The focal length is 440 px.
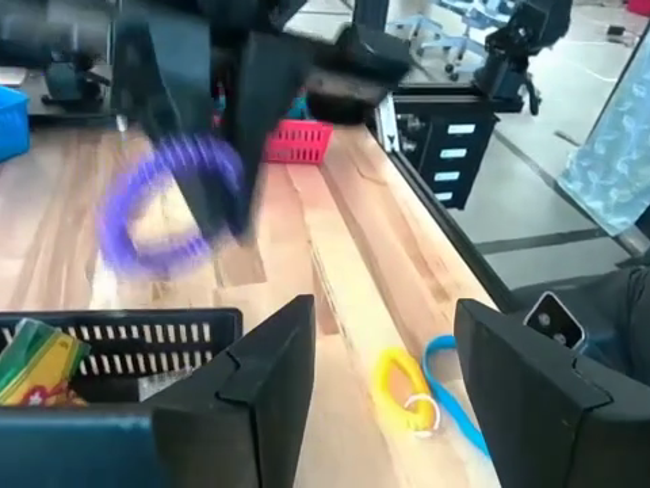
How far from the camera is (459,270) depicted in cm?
39.4

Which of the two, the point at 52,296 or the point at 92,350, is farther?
the point at 52,296

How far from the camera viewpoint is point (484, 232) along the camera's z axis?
1864 mm

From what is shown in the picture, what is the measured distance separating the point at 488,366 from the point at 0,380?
0.762ft

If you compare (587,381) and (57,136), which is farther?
(57,136)

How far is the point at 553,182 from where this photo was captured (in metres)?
2.287

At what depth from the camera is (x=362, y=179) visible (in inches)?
19.63

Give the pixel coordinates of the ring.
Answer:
[169,198]

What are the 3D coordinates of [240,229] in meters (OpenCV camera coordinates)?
(-0.030, -0.005, 0.159)

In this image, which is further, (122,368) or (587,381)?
(122,368)

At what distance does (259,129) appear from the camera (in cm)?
16.9

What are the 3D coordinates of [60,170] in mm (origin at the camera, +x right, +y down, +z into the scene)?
(-272, -76, 463)

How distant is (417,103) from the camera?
646 millimetres

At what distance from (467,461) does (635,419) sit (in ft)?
0.801

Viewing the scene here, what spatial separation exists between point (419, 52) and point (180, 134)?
383.6 cm

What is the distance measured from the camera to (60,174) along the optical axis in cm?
45.7

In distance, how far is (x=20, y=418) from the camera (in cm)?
3.7

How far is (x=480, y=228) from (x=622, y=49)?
388.1 centimetres
